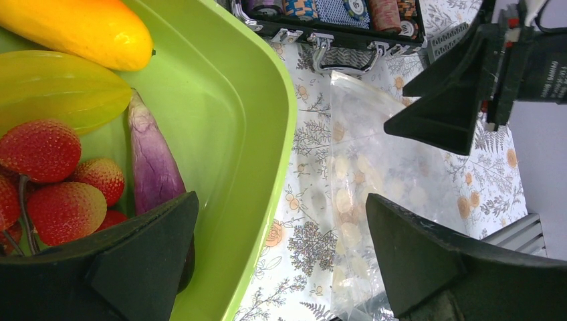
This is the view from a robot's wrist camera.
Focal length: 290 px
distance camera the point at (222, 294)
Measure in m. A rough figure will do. That's 0.20 m.
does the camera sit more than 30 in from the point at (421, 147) Nope.
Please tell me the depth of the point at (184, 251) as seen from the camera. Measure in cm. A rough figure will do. The camera is 13 cm from the point at (184, 251).
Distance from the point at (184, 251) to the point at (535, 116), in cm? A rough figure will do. My estimate is 74 cm.
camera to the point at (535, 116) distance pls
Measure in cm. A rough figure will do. It's roughly 59 cm from the lens.
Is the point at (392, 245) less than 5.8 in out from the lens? Yep.
